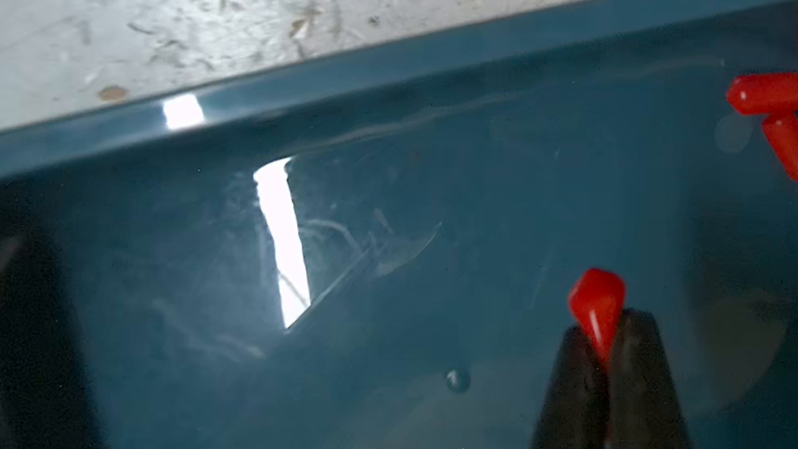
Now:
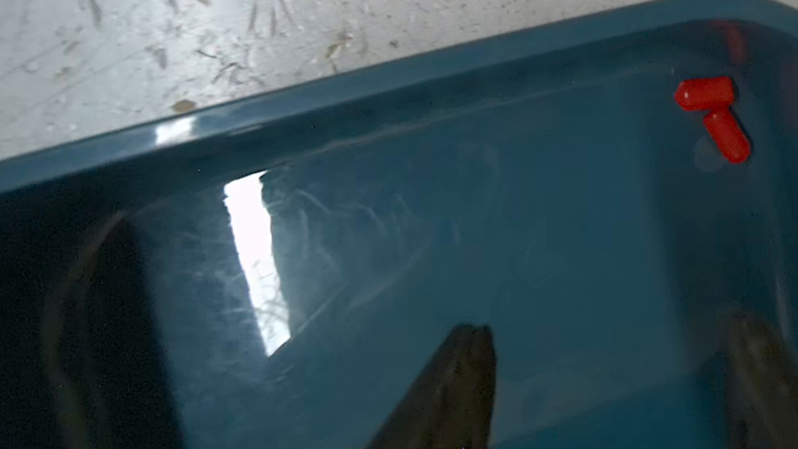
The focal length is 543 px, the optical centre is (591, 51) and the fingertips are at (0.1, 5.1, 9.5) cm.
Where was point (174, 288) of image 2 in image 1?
[102, 318]
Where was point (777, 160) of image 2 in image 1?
out of view
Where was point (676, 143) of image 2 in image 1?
[727, 153]
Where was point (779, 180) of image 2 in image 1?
out of view
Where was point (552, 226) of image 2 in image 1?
[569, 253]
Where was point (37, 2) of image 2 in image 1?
out of view
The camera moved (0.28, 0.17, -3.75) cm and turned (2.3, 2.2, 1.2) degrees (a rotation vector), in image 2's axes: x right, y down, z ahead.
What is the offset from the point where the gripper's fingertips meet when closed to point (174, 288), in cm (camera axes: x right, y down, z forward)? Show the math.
Match in image 1: (102, 318)
Lens distortion: small
With the camera's turn undone = (102, 318) rotated by (-2.3, -2.2, -1.2) degrees = (58, 367)
Parallax in x = 58 - 174 = -116 px
Pixels from centre = 58 - 591 = -533 px
Depth = (focal length * move right - pixels from centre * move ahead) / parallax = (543 * 0.28 - (-533) * (-3.75)) / (-116) = (152.04 - 1998.75) / (-116) = -1846.71 / (-116) = 15.9 cm
Right of the camera: about -12.3 cm
Down from the camera: about 6.5 cm
From the fingertips = (right, down, depth) - fingertips = (-12.3, 6.5, 15.9) - (0.1, 5.1, 9.5) = (-12.4, 1.4, 6.4) cm
If I closed now, would that point be between the fingertips? no
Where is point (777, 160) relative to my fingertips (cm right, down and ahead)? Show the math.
Match in image 1: out of view, so can't triangulate
Estimated depth: about 18.3 cm
Right of the camera: about 6.3 cm
Down from the camera: about 3.4 cm
From the fingertips = (right, down, depth) - fingertips = (6.3, 3.4, 18.3) - (0.1, 5.1, 9.5) = (6.2, -1.7, 8.8) cm
If I closed now, would that point be between the fingertips? no
